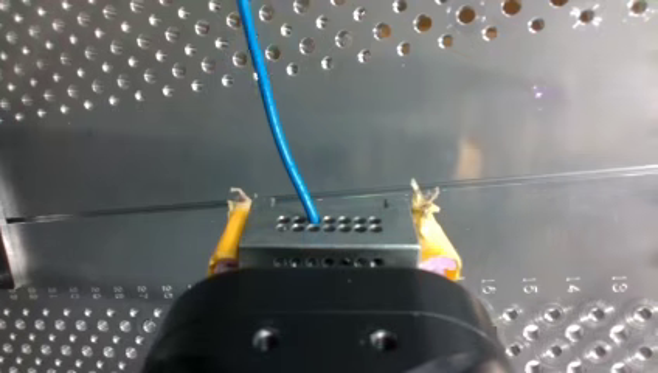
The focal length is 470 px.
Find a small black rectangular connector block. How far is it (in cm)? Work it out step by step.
Position in the image: (362, 237)
Endpoints: (245, 231), (413, 231)
Apparent size = 413 - 245 = 168 px
Physical size ≈ 4.0 cm
Depth = focal length · physical size / apparent size = 470 · 4.0 / 168 = 11.2 cm
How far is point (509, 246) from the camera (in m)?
0.26
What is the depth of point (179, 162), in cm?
29.1
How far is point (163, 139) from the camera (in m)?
0.29
